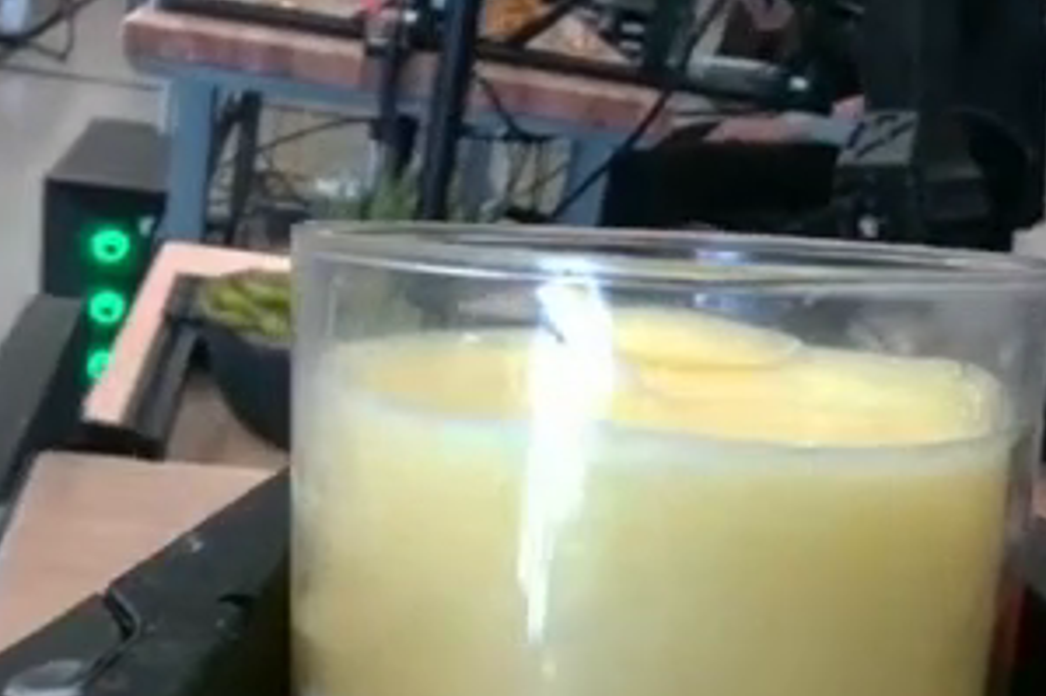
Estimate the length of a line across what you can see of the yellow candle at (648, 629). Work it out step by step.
Physical size ≈ 4.8 cm
Edge pixels: (299, 629), (991, 629)
Size in pixels = 991 - 299 = 692 px
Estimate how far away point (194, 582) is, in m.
0.079
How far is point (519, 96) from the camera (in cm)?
159.0
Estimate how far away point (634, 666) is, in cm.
7.0
